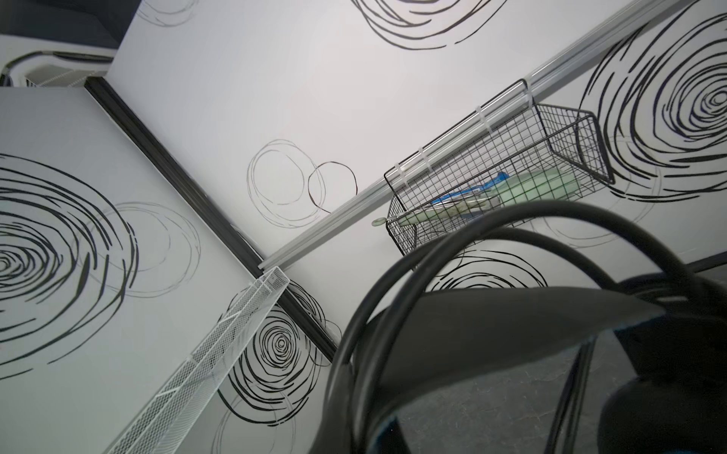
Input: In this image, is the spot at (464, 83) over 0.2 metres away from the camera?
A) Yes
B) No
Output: A
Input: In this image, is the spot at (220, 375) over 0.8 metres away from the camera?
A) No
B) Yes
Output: A
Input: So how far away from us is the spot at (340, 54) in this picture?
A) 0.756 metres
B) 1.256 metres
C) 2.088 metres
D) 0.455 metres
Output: D
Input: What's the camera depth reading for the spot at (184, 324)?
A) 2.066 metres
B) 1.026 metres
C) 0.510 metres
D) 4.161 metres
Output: C
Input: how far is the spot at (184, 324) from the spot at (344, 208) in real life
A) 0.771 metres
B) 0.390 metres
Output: B
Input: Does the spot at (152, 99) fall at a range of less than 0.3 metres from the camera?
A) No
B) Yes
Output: A
